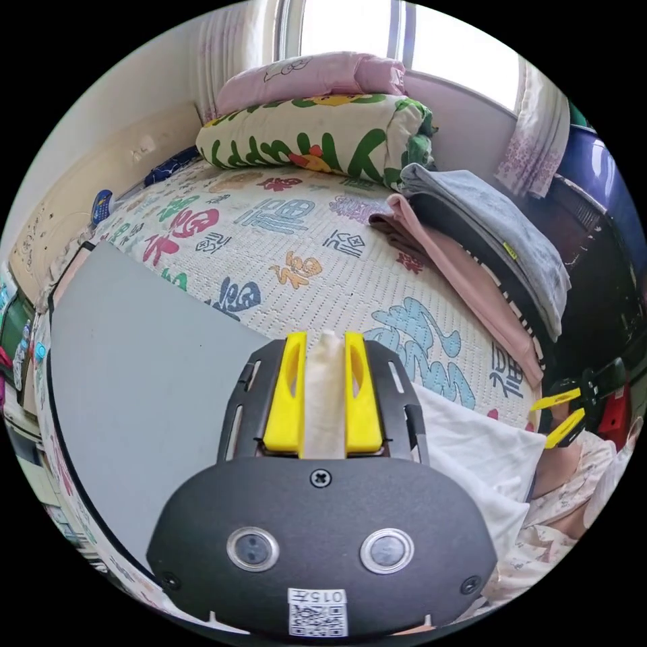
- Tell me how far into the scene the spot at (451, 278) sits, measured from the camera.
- 42.9cm.
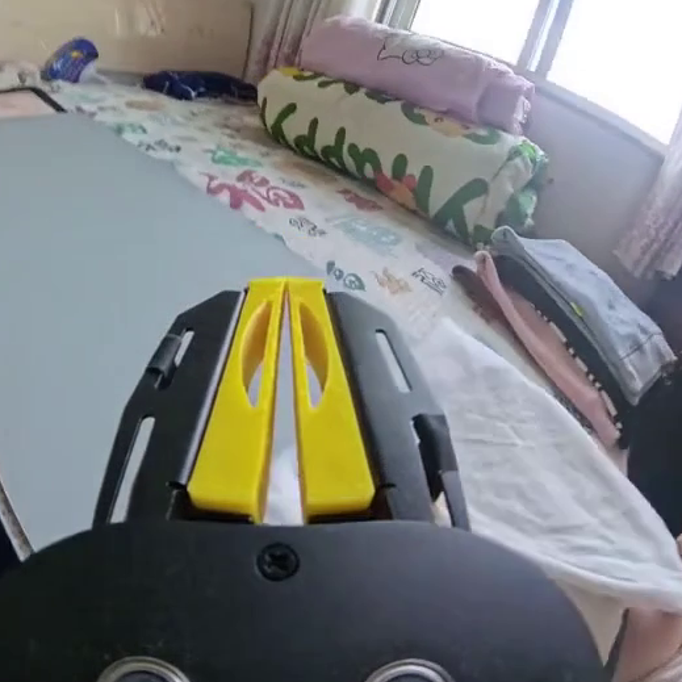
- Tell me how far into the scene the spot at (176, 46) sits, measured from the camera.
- 229.6cm.
